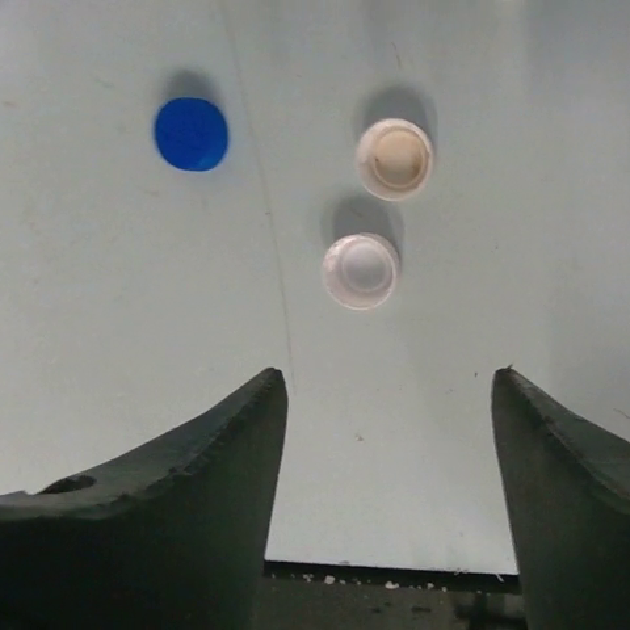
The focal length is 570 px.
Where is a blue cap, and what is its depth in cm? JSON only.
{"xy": [190, 125], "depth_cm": 23.3}
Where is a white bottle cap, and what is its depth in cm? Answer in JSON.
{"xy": [360, 259], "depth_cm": 24.0}
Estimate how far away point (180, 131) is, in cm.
23.5
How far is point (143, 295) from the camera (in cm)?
27.4
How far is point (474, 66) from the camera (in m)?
0.212
